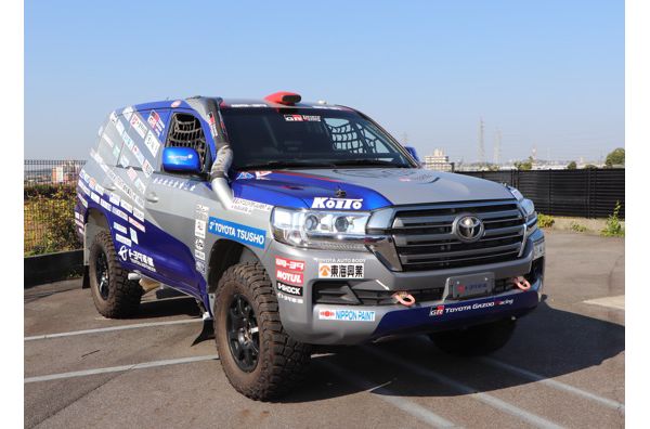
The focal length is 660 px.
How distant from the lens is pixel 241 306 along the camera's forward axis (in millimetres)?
4461

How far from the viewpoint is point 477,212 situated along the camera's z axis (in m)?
4.20

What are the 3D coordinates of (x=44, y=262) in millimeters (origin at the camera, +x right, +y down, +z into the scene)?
(-4090, 704, 9602)

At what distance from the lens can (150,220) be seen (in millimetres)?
5684

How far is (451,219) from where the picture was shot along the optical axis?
4.06 meters

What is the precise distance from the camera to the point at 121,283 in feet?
21.6

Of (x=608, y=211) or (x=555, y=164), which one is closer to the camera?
(x=608, y=211)

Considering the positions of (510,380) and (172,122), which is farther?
(172,122)

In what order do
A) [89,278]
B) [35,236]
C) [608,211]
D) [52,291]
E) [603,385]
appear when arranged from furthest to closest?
1. [608,211]
2. [35,236]
3. [52,291]
4. [89,278]
5. [603,385]

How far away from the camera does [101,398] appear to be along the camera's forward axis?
14.8ft

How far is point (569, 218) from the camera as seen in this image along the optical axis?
17.0m

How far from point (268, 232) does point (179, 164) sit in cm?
108

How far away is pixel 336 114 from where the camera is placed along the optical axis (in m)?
5.80

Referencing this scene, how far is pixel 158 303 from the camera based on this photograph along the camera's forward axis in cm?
777

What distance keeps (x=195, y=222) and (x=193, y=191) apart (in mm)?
265

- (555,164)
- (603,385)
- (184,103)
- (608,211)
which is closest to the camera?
(603,385)

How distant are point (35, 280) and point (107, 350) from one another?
4379 millimetres

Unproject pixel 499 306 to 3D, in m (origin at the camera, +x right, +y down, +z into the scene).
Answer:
(1.14, 0.60, 4.28)

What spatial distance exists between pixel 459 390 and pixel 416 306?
0.99m

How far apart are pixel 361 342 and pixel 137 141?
11.4 ft

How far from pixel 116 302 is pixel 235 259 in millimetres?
2604

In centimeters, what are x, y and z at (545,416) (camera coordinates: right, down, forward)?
(135, 124, 402)
